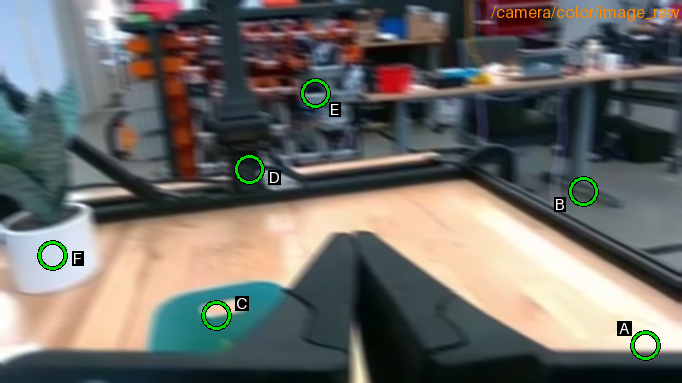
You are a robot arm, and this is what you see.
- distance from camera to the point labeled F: 0.52 m
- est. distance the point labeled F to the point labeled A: 0.58 m
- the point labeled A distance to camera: 0.41 m
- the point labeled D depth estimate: 0.76 m
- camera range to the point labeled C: 0.41 m
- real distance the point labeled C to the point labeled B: 3.33 m
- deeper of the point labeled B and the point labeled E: The point labeled B
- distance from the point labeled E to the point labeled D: 1.73 m
